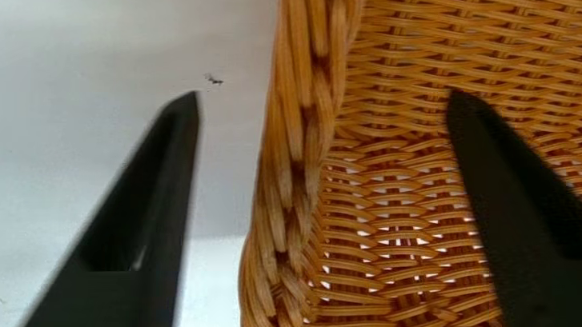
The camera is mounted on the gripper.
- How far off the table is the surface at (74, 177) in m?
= 0.000
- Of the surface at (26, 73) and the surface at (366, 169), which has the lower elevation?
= surface at (26, 73)
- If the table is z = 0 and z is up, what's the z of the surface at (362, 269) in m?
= 0.059
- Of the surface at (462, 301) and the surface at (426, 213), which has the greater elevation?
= surface at (462, 301)
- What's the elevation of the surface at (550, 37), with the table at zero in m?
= 0.016
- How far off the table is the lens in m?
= 0.168
